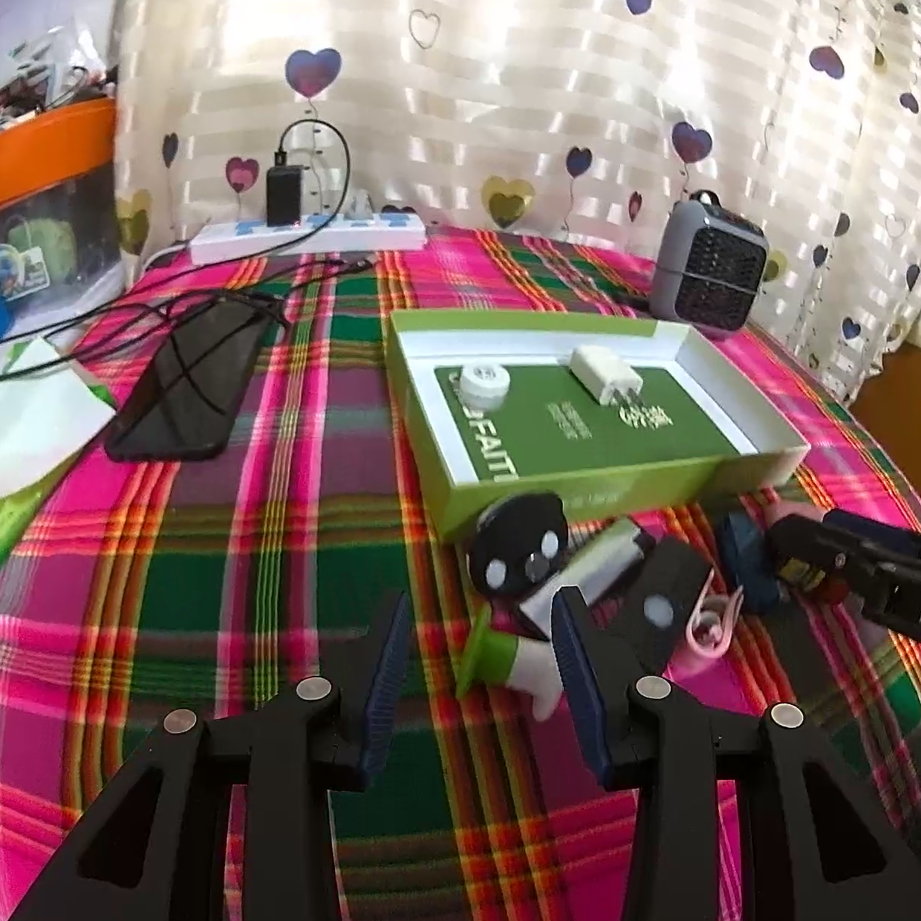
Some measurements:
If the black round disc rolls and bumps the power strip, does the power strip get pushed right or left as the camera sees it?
left
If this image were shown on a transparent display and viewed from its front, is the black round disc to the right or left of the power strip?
right
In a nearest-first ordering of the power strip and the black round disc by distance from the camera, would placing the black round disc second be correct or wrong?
wrong
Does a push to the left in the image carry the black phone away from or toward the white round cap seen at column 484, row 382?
away from
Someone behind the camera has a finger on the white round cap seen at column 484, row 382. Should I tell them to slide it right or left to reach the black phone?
left
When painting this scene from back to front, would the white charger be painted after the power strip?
yes
